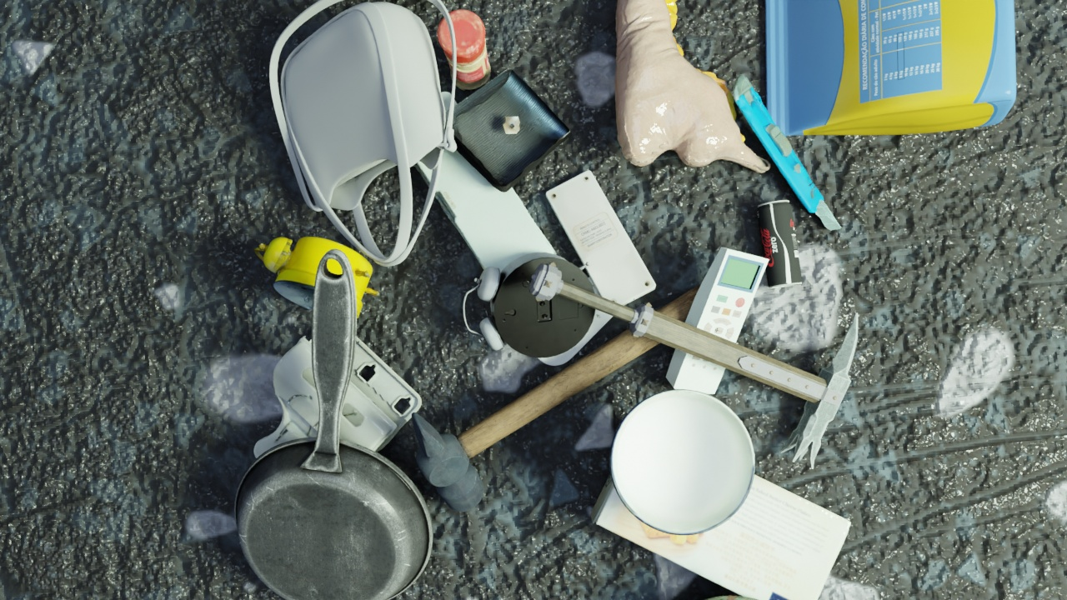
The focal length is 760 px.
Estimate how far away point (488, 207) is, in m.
0.708
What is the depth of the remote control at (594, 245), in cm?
73.9
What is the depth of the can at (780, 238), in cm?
73.1
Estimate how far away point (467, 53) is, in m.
0.695
